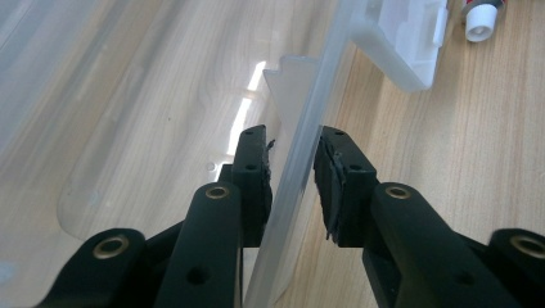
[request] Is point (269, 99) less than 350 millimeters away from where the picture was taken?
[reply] Yes
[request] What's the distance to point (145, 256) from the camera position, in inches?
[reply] Looks like 2.4 inches.
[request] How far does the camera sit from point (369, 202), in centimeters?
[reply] 7.9 centimeters from the camera.
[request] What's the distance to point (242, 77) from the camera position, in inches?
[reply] Its depth is about 8.0 inches.
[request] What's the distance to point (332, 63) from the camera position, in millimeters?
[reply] Roughly 82 millimeters from the viewpoint.
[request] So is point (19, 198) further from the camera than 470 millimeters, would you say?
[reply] No
